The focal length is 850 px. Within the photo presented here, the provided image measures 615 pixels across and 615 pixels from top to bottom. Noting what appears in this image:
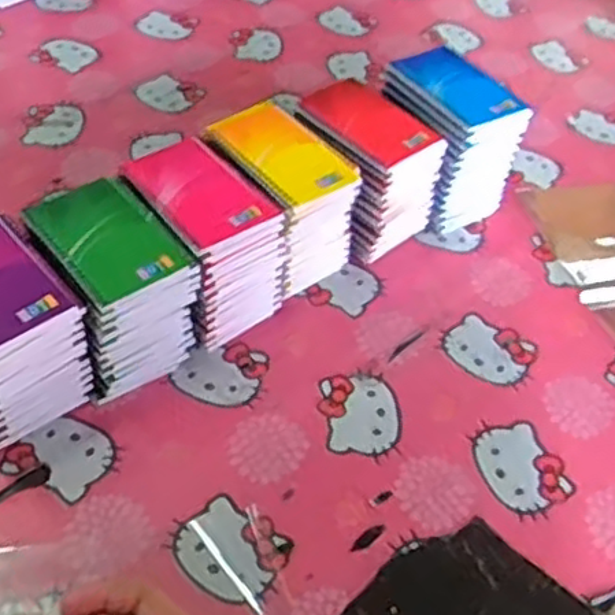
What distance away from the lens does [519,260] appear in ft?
3.099

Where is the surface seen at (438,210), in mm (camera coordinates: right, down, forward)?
(142, -106, 927)

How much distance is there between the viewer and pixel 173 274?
67.8cm

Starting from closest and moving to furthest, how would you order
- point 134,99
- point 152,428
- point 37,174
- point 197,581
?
1. point 197,581
2. point 152,428
3. point 37,174
4. point 134,99

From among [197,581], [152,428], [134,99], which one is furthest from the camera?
[134,99]

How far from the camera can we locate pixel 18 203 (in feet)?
2.938

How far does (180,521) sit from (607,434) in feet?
1.284

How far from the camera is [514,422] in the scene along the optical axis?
794mm

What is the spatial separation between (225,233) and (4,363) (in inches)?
8.18

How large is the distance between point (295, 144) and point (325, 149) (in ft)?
0.095

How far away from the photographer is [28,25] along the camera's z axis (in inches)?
45.20

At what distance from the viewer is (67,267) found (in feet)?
2.168

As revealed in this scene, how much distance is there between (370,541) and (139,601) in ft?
0.845

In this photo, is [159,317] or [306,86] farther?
[306,86]

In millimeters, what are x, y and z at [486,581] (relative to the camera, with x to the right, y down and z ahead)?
(138, 210, 689)

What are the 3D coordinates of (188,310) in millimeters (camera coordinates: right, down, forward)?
(-104, 2, 738)

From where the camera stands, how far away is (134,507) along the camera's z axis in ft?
2.218

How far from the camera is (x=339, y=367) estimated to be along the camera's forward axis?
80.3cm

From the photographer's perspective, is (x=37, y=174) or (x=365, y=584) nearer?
(x=365, y=584)

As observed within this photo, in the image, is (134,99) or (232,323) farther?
(134,99)

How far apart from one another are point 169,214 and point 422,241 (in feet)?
1.079

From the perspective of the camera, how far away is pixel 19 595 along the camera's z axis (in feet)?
2.055

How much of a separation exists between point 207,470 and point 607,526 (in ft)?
1.100
